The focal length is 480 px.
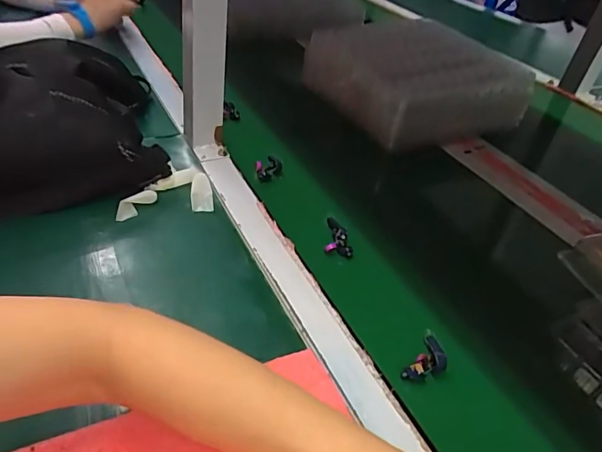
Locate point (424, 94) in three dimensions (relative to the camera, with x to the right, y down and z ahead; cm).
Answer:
(16.1, -17.2, 64.0)

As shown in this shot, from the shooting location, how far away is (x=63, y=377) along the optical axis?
238 millimetres

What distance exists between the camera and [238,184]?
0.57 metres

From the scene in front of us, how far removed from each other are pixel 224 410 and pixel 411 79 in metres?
0.54

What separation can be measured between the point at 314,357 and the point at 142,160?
297mm

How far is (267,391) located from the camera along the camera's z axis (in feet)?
0.88

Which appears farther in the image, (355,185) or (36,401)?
(355,185)

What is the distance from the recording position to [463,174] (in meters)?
0.74

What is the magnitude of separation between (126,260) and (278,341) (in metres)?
0.18

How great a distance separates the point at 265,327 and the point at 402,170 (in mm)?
378

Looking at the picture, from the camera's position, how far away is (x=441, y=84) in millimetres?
660

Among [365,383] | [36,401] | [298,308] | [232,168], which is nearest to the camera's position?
[36,401]

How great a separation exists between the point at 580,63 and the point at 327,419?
0.87 m

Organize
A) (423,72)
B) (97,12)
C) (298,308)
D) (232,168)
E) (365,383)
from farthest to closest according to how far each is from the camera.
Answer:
(97,12) → (423,72) → (232,168) → (298,308) → (365,383)

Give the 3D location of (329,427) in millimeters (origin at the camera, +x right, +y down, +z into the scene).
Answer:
(15, 110, 263)

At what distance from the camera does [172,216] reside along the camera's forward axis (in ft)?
1.68

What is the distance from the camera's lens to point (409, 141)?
0.66 meters

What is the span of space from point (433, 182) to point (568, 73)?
1.243ft

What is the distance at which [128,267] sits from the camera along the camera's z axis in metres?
0.46

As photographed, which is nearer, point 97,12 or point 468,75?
point 468,75

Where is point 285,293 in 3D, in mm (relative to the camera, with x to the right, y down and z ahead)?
(-14, 62, 437)

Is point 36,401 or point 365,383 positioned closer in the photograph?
point 36,401

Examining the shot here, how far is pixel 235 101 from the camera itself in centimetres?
71.9
